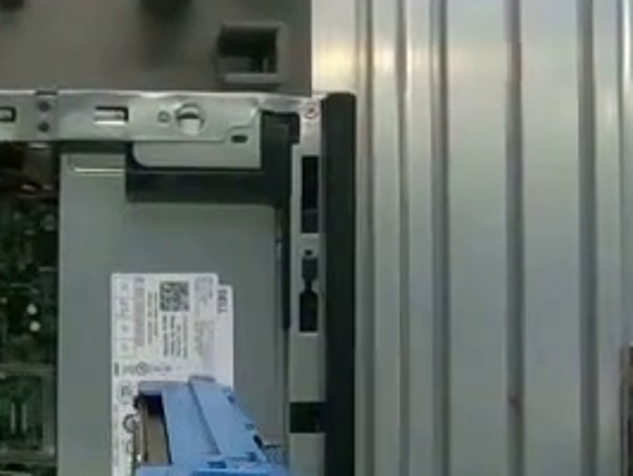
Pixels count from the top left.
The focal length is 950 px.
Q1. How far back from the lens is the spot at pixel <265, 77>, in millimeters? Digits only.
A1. 454

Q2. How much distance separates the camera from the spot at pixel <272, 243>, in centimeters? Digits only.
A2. 33.4

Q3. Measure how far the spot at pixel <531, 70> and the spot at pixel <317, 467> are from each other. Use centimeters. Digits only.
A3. 28.4

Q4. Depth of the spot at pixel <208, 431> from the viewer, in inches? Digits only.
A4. 6.8

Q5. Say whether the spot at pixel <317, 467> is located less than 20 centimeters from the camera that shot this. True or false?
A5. False.

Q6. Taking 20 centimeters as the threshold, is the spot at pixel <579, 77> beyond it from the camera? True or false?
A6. True.

